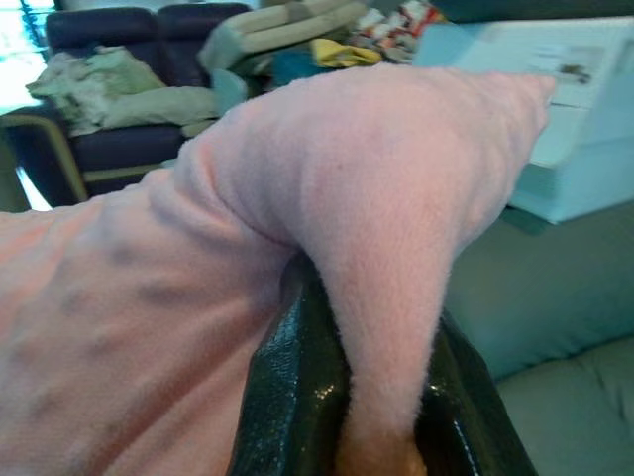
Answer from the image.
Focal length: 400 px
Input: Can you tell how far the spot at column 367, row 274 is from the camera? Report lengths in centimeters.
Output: 6.1 cm.
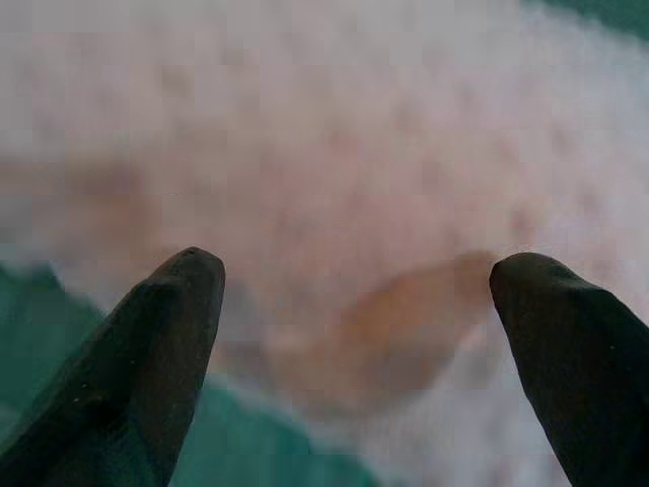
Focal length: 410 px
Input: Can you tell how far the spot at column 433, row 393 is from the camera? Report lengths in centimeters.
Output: 10.8 cm.
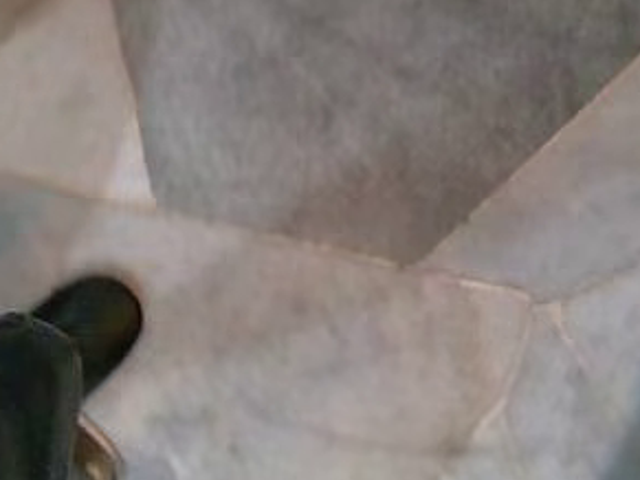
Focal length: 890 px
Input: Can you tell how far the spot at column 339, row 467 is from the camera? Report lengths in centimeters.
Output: 66.7 cm.
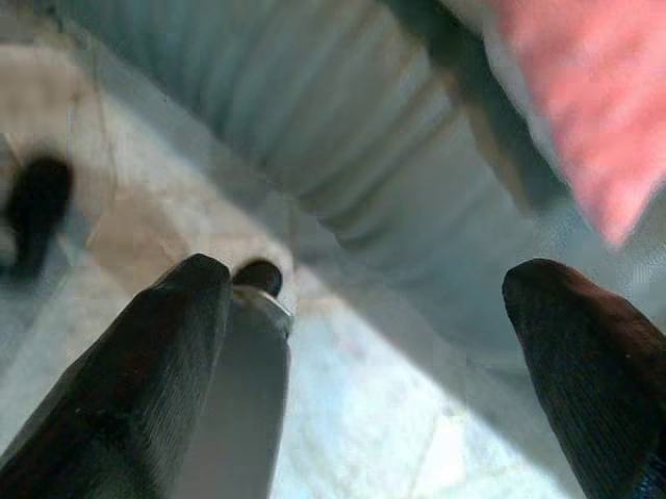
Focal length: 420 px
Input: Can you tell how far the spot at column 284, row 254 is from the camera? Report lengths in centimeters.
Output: 63.5 cm.
